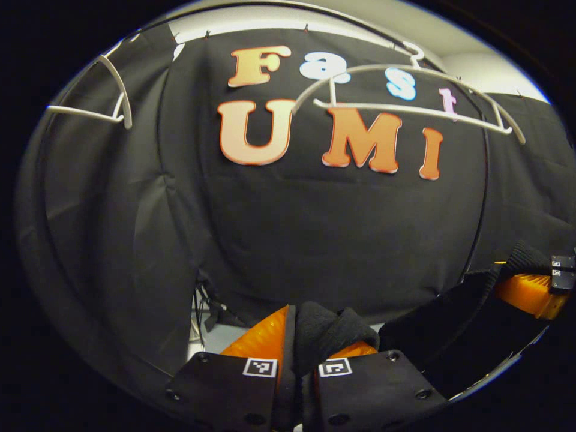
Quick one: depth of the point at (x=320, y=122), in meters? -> roughly 0.687 meters
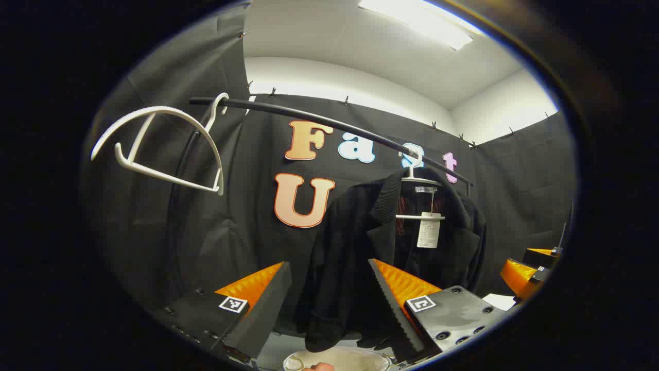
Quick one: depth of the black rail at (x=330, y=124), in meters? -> roughly 0.313 meters
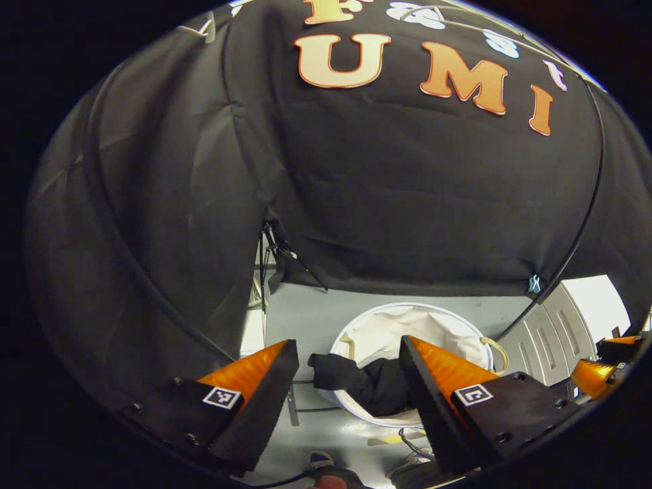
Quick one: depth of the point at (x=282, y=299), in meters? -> roughly 1.096 meters
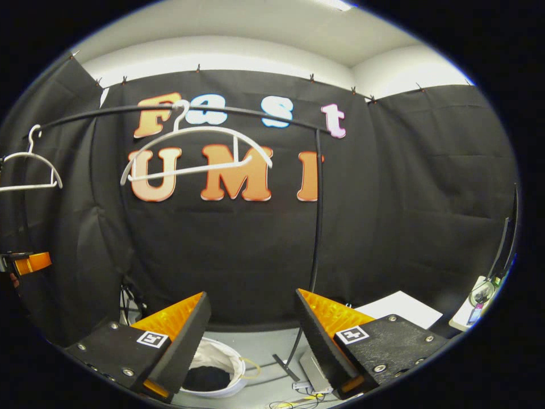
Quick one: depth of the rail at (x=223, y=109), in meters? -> roughly 0.378 meters
